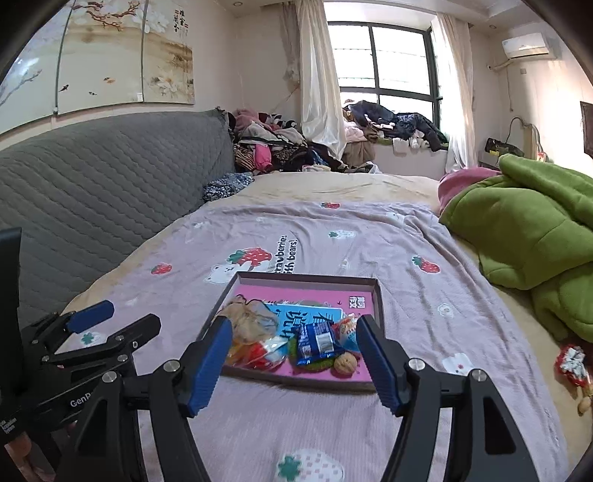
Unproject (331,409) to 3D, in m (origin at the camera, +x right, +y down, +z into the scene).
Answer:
(0.047, 0.221, 0.243)

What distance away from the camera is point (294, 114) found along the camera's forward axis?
2316 millimetres

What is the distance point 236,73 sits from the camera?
207.5 cm

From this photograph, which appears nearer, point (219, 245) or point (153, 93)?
point (219, 245)

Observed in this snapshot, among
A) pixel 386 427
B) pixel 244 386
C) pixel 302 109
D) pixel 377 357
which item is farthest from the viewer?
pixel 302 109

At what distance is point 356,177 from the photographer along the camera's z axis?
4.521 ft

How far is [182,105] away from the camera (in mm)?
1327

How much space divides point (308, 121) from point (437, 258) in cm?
213.2

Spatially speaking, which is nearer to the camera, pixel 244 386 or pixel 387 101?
pixel 244 386

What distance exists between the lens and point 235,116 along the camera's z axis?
1780mm

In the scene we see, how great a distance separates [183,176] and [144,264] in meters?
0.654

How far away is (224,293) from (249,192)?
2.948 ft

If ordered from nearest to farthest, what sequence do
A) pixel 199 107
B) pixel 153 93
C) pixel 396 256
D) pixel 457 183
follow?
pixel 396 256 < pixel 457 183 < pixel 153 93 < pixel 199 107

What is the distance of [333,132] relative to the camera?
2.170m

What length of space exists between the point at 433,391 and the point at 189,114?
170.3 centimetres

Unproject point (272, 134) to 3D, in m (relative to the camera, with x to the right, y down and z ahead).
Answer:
(-0.199, -0.911, 1.817)

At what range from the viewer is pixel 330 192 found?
111.4 centimetres

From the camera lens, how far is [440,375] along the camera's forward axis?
0.210 ft

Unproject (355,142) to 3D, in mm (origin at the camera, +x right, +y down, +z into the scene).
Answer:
(656, -1111, 2353)

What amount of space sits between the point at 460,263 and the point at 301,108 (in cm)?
231.0

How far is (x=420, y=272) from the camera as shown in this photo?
46.9 centimetres

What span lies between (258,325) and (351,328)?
135 millimetres

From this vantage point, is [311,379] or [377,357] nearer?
[377,357]
